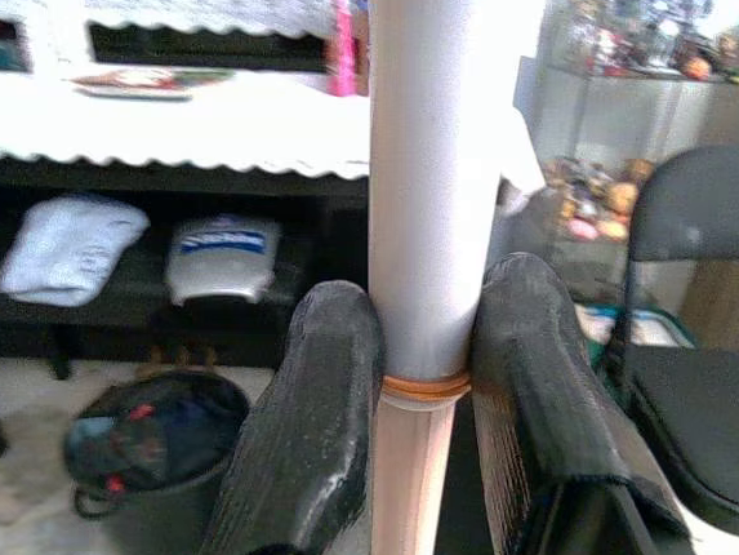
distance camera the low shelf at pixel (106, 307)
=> about 92.2 cm
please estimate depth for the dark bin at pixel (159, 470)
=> about 82.5 cm
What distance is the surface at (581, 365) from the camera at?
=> about 7.1 cm
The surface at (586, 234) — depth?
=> about 125.7 cm
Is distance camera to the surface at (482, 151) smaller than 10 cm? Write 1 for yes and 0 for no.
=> 1
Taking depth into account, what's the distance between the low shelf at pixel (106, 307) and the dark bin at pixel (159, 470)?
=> about 29.5 cm
